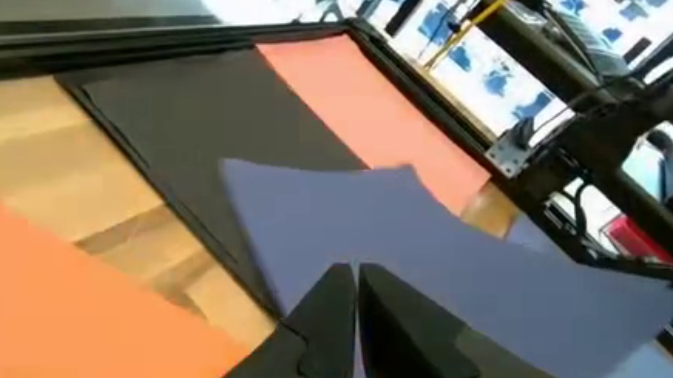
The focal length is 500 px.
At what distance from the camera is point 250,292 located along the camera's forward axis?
347mm

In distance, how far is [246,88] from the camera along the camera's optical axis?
0.520m

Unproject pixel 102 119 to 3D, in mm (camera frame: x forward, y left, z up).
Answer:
(371, 178, 53)

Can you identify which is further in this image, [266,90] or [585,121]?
[585,121]

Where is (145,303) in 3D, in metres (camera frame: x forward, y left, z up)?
(0.294, 0.116, -0.069)

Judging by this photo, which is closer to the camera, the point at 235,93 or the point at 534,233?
the point at 235,93

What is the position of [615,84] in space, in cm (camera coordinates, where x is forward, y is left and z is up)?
(106.3, -56.8, 21.4)

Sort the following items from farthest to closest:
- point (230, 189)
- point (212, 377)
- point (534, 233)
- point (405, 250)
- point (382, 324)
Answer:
point (534, 233)
point (405, 250)
point (230, 189)
point (212, 377)
point (382, 324)

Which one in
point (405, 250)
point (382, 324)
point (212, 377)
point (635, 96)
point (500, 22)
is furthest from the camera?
point (500, 22)

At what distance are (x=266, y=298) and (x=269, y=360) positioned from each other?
292 mm

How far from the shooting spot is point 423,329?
7.5 centimetres

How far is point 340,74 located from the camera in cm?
68.2

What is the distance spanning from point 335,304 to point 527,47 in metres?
1.110

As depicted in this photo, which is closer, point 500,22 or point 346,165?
point 346,165

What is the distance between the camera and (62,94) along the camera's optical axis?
0.366 m

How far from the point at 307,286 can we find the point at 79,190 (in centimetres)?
17.6

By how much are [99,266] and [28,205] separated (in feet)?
0.187

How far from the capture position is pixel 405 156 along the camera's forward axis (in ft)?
2.058

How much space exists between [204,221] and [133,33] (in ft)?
0.656

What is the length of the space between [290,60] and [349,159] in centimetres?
16.6

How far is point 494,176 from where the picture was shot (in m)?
0.740

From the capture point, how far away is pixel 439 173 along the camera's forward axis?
2.138 feet

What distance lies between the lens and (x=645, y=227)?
1.016 m
